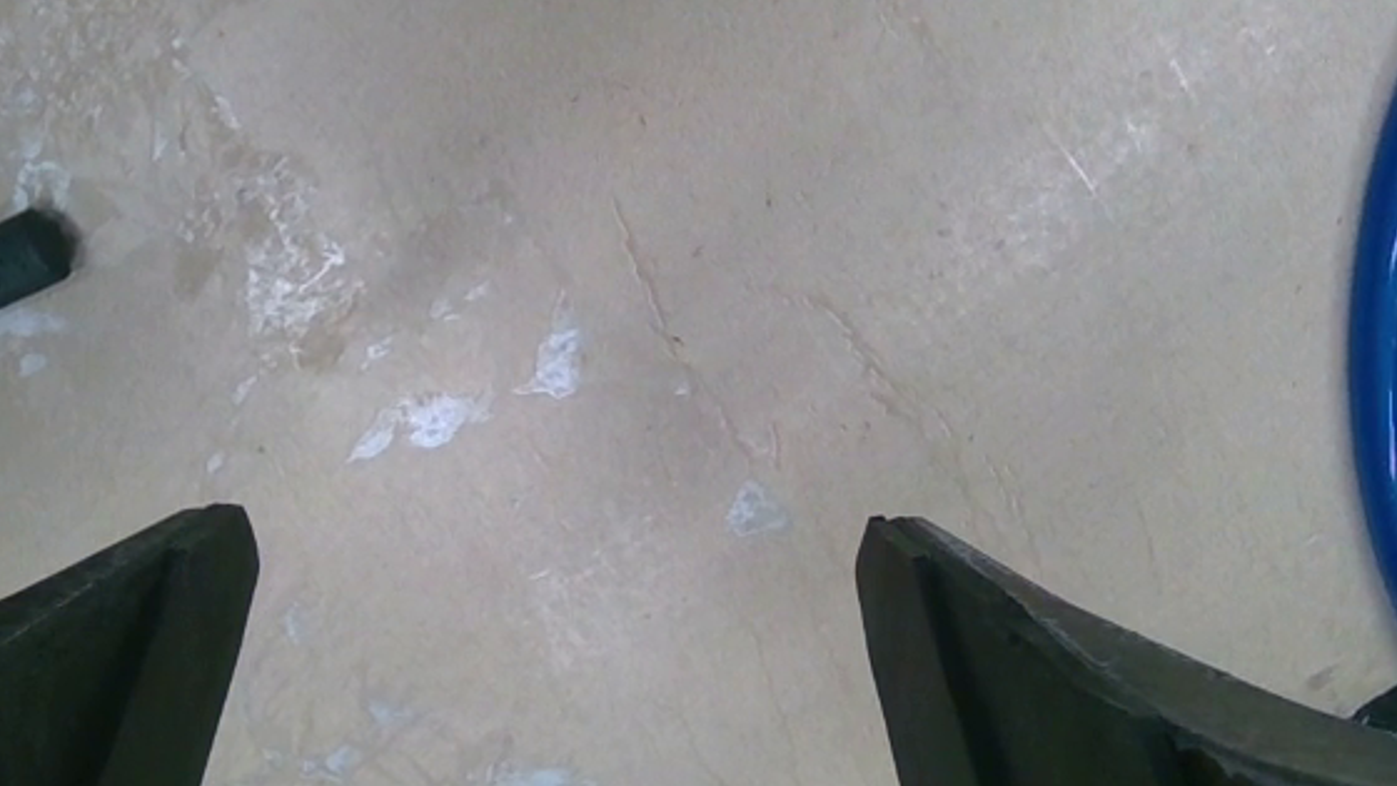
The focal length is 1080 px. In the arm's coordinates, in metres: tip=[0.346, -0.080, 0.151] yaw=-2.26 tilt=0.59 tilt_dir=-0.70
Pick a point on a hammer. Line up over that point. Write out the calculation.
Hammer: pixel (8, 263)
Going straight down, the gripper lands at: (572, 317)
Error right in the picture ≈ -0.138 m
Error up in the picture ≈ 0.016 m
Picture right, in the arm's axes = (cos(yaw), sin(yaw)) = (cos(-2.26), sin(-2.26)) = (-0.636, -0.772)
Picture up, in the arm's axes = (-sin(yaw), cos(yaw)) = (0.772, -0.636)
Move = error right × picture right + error up × picture up = -0.138 × (-0.636, -0.772) + 0.016 × (0.772, -0.636) = (0.100, 0.096) m
Target = tip + move = (0.346, -0.080) + (0.100, 0.096) = (0.446, 0.016) m
Length of the move = √(0.100² + 0.096²) = 0.139 m
Lined up before moving (within 0.02 m)? 0.139 ≥ 0.02, so no
